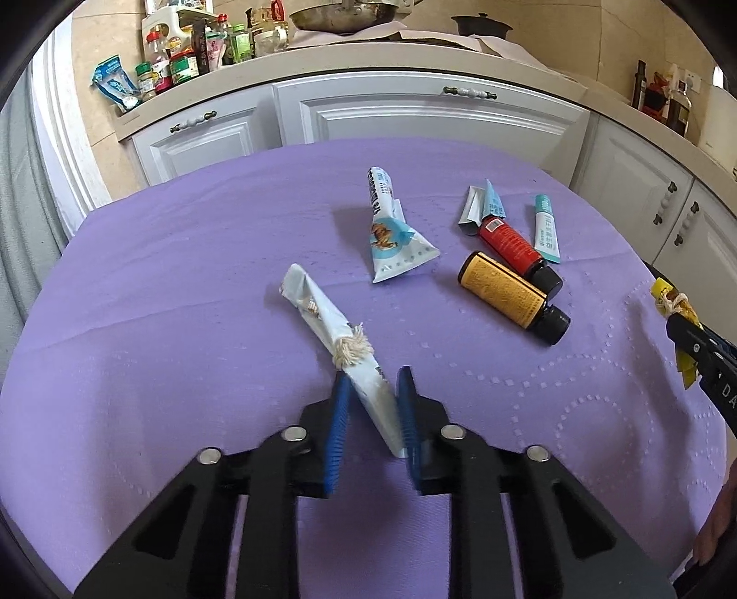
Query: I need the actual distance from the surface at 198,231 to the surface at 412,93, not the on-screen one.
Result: 48.4cm.
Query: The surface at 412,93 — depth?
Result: 43.9cm.
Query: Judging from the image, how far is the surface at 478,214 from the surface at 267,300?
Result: 16.9cm.
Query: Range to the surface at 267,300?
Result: 16.8cm.
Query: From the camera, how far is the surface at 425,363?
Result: 13.7cm.
